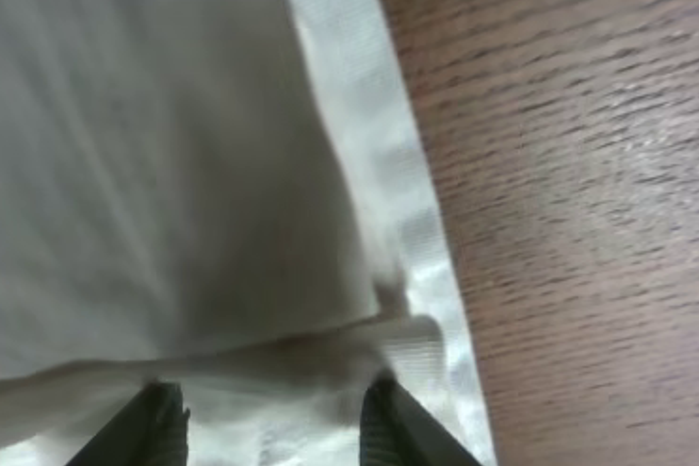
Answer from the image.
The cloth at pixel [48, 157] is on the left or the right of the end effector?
left

